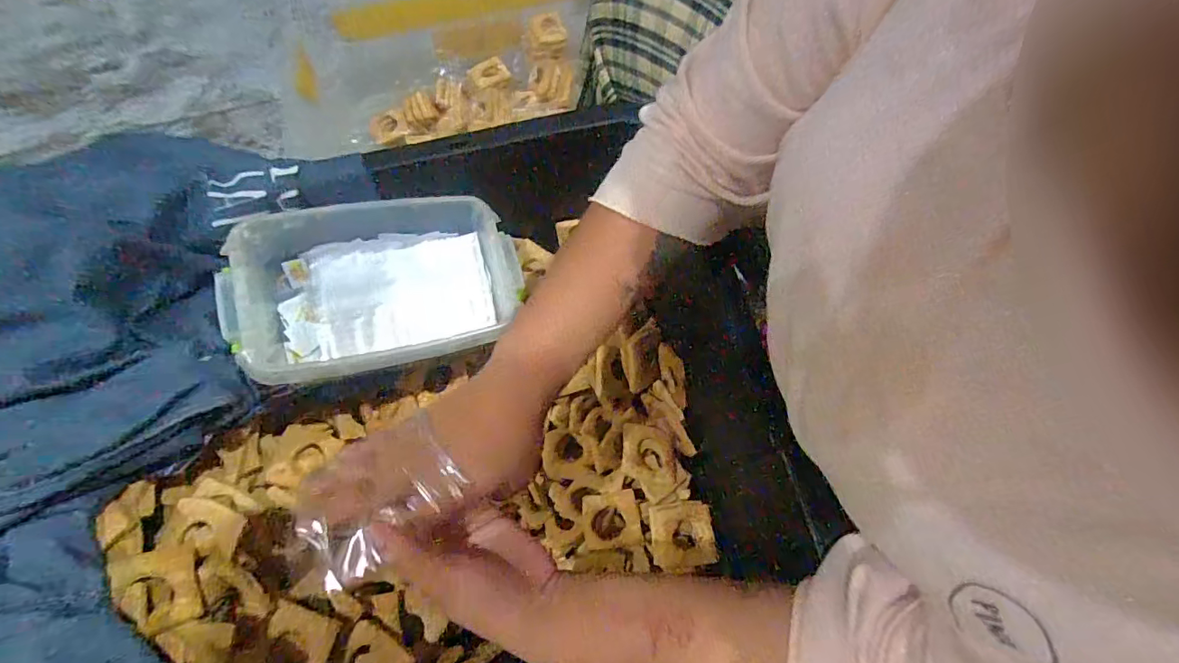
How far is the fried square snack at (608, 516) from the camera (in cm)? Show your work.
Edges: (581, 525), (640, 516)
Real size ≈ 6.2 cm
Apparent size = √((640 − 581)² + (525 − 516)²) = 60 px
Focal length ≈ 510 px
Distance = focal length × real size / apparent size = 510 × 6.2 / 60 = 52.7 cm
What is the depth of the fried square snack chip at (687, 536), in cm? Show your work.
Edges: (682, 500), (682, 572)
Real size ≈ 7.2 cm
Apparent size = 572 − 500 = 72 px
Distance = focal length × real size / apparent size = 510 × 7.2 / 72 = 51.0 cm
